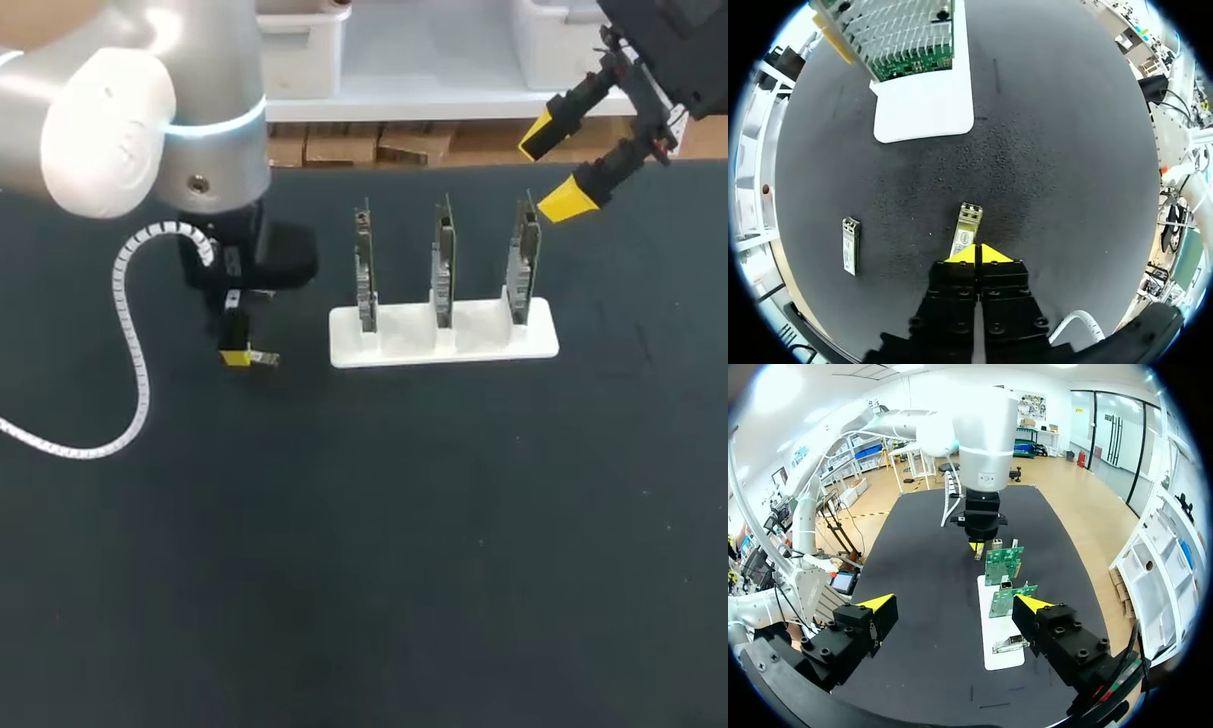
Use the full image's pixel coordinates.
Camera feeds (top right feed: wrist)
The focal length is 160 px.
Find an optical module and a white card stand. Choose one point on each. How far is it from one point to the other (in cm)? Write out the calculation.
Optical module: pixel (967, 223), depth ≈ 10.8 cm
White card stand: pixel (924, 114), depth ≈ 10.8 cm
Offset across the image ≈ 8.7 cm
Depth offset = 10.8 - 10.8 = 0.0 cm
Total distance = √(offset across the image² + depth offset²) = √(8.7² + 0.0²) = 8.7 cm
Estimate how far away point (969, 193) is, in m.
0.115
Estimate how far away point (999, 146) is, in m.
0.117
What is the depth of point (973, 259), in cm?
9.4
